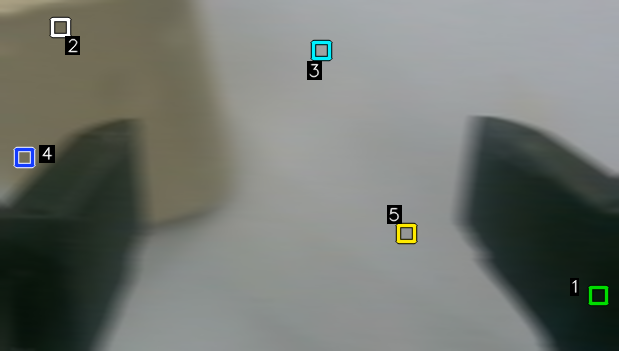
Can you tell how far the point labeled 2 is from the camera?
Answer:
About 121 millimetres.
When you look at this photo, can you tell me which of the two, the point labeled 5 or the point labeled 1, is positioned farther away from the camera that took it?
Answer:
The point labeled 5.
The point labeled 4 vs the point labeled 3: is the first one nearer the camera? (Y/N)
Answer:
Y.
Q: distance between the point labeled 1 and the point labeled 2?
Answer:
About 124 millimetres.
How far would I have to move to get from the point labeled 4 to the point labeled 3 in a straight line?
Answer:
About 158 millimetres.
